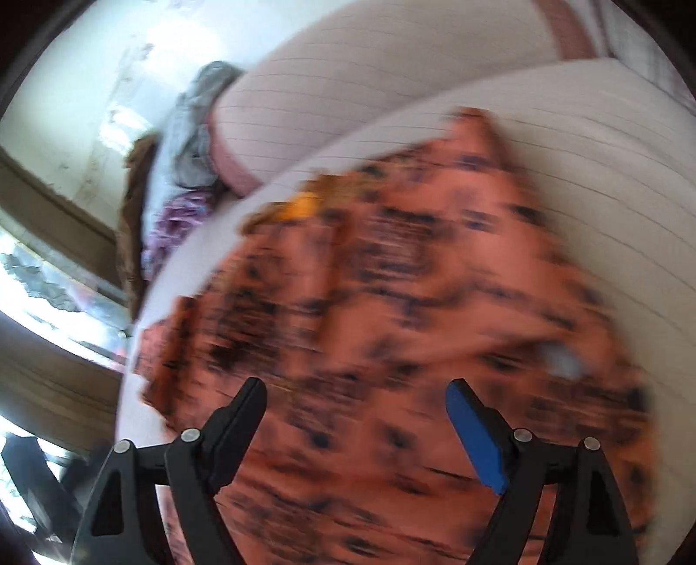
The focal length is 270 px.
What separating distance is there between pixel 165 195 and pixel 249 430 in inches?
22.11

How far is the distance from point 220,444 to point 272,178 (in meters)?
0.46

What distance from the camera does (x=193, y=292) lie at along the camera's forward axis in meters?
0.44

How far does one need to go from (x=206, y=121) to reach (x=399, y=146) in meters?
0.38

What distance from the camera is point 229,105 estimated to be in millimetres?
340

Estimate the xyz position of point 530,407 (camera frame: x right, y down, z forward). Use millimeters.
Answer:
(90, 55, 105)

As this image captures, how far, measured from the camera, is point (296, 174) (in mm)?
395

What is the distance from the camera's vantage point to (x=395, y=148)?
290 millimetres

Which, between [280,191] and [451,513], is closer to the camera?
[451,513]

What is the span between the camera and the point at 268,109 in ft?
1.11

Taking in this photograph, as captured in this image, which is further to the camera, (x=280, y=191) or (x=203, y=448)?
(x=280, y=191)

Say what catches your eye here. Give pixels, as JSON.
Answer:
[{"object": "window", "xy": [52, 313]}]

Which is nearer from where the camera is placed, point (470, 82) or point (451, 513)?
point (451, 513)

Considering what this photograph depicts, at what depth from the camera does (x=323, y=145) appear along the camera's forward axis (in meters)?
0.39

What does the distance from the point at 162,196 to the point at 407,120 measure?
0.50 meters

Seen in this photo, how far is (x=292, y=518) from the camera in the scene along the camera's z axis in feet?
0.44

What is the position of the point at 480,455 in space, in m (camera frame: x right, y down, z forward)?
(0.043, 0.052, 0.070)

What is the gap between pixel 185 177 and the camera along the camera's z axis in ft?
1.41
